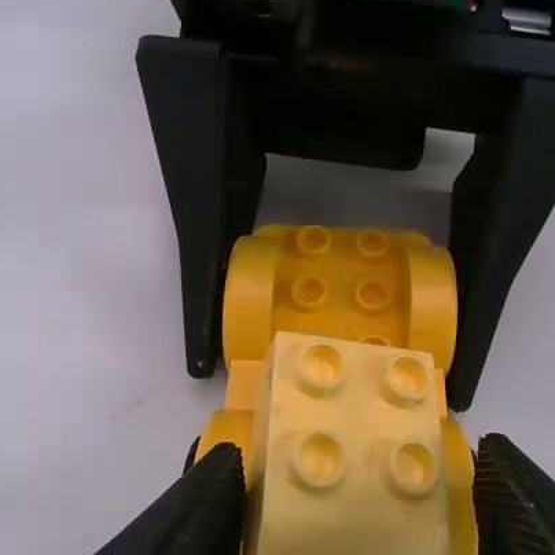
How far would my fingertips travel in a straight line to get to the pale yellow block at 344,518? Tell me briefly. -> My estimate: 0.4 inches.
